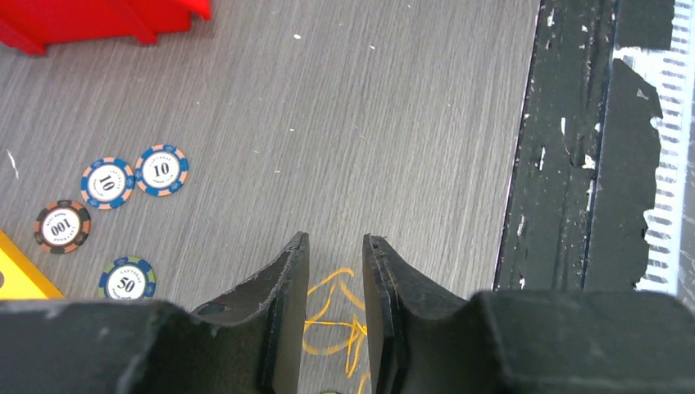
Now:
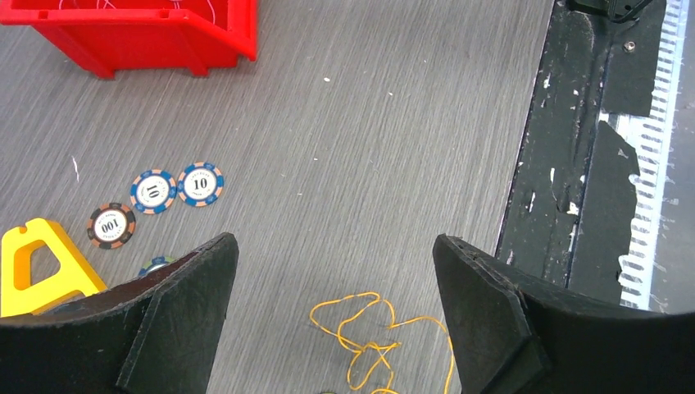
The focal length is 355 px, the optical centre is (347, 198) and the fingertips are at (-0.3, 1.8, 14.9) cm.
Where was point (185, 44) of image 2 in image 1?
[127, 9]
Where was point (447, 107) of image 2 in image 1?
[438, 57]
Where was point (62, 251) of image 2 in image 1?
[5, 263]
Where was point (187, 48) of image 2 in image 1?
[129, 12]
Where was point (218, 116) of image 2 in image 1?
[175, 90]
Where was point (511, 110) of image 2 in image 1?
[512, 55]
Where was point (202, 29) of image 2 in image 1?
out of view
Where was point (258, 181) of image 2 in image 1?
[228, 161]
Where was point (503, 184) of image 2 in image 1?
[508, 140]
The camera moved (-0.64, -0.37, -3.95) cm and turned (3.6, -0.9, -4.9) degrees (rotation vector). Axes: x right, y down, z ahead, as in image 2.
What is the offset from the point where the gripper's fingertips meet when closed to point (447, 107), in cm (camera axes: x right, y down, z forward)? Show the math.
Match in image 1: (438, 57)
Lens distortion: small
With the camera's turn undone = (438, 57) rotated by (-3.6, 0.9, 4.9) degrees = (452, 90)
Disparity in y = 90 - 107 = -17 px
Pixels from centre = 90 - 198 = -108 px
Depth = (focal length * move down - pixels from centre * move ahead) / disparity = (355 * (-0.37) - (-108) * (-3.95)) / (-17) = (-131.35 - 426.6) / (-17) = -557.95 / (-17) = 32.8 cm
Right of the camera = (x - centre x) * depth / focal length = (447 - 347) * 32.8 / 355 = 9.2 cm
Down from the camera = (y - centre y) * depth / focal length = (107 - 198) * 32.8 / 355 = -8.4 cm
From the fingertips = (right, down, depth) - fingertips = (9.2, -8.4, 32.8) - (-0.3, 1.8, 14.9) = (9.5, -10.2, 17.9) cm
Between the fingers? no
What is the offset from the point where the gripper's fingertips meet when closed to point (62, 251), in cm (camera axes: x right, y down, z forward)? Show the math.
Match in image 1: (5, 263)
Lens distortion: small
With the camera's turn undone = (5, 263) rotated by (-3.6, 0.9, 4.9) degrees = (7, 256)
Disparity in x = 7 - 62 = -55 px
Pixels from centre = 7 - 347 = -340 px
Depth = (focal length * move right - pixels from centre * move ahead) / disparity = (355 * (-0.64) - (-340) * (-3.95)) / (-55) = (-227.2 - 1343) / (-55) = -1570.2 / (-55) = 28.5 cm
Right of the camera ~ -23.2 cm
Down from the camera ~ 4.3 cm
From the fingertips = (right, down, depth) - fingertips = (-23.2, 4.3, 28.5) - (-0.3, 1.8, 14.9) = (-22.9, 2.5, 13.6) cm
Between the fingers? no
